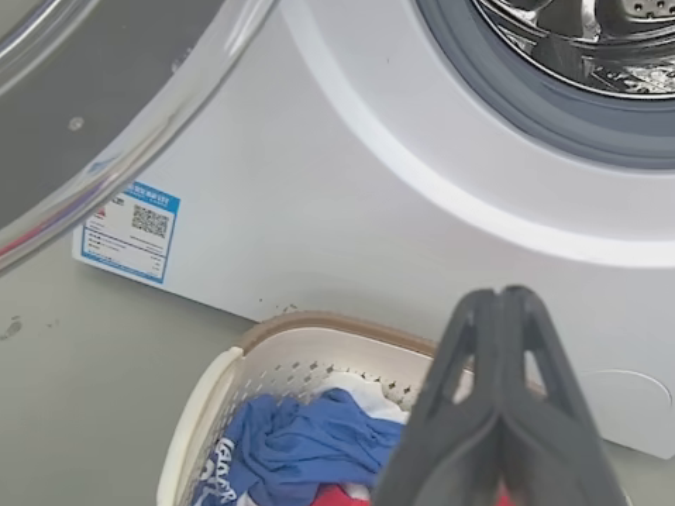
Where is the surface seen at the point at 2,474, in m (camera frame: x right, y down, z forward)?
(-0.228, 0.155, 0.552)

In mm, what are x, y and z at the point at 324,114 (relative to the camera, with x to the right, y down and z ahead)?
(-7, -92, 483)

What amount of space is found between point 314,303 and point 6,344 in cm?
23.4

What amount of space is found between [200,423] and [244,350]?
0.175ft

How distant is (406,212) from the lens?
1.717 feet

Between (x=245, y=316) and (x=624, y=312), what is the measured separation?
330 millimetres

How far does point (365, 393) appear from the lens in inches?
21.67

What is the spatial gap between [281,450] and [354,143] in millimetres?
218

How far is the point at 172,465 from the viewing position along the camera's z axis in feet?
1.329

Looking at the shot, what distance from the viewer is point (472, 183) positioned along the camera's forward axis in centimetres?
50.9

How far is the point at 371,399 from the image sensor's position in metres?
0.550

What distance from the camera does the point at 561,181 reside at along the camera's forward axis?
0.488 meters

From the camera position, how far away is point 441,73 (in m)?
0.462

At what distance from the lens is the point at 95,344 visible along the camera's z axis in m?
0.636

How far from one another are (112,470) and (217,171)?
23.5 cm

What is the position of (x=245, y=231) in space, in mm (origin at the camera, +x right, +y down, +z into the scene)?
(-68, -16, 578)

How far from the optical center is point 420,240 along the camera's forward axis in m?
0.538

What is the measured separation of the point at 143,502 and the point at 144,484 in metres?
0.014
